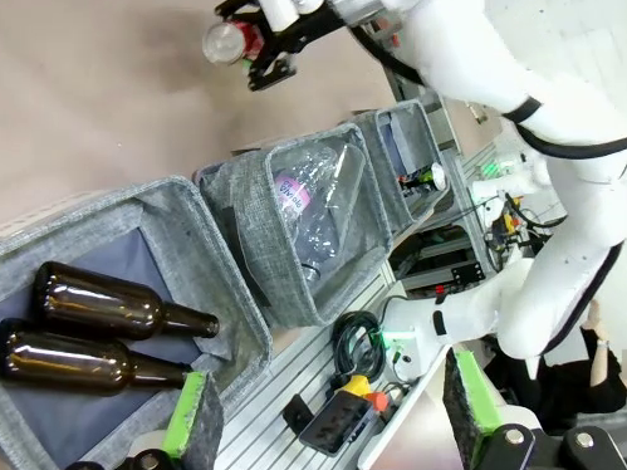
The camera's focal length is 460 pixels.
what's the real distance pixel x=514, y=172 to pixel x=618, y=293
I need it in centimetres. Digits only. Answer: 180.2
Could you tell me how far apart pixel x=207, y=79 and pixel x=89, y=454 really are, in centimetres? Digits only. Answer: 49.2
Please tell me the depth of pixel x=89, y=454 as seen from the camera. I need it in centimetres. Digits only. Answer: 35.0
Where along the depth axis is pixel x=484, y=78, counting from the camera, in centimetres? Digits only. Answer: 44.4
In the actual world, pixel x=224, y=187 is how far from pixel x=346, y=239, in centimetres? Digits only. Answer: 29.2
